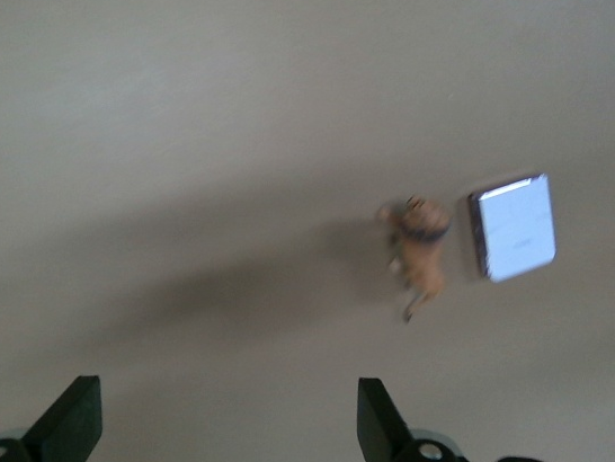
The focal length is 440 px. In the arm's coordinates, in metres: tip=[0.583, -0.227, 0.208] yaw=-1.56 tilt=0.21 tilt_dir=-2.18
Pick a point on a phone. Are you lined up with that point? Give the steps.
Phone: pixel (510, 214)
Going straight down, the gripper lands at: (202, 244)
Offset right in the picture ≈ 0.287 m
Offset up in the picture ≈ 0.013 m
Picture right, in the arm's axes = (cos(yaw), sin(yaw)) = (cos(-1.56), sin(-1.56)) = (0.011, -1.000)
Picture up, in the arm's axes = (-sin(yaw), cos(yaw)) = (1.000, 0.011)
Move = offset right × picture right + offset up × picture up = 0.287 × (0.011, -1.000) + 0.013 × (1.000, 0.011) = (0.016, -0.287) m
Target = tip + move = (0.583, -0.227) + (0.016, -0.287) = (0.599, -0.514) m
Distance to move = √(0.016² + (-0.287)²) = 0.287 m
Lined up (within 0.02 m)? 0.287 ≥ 0.02, so no
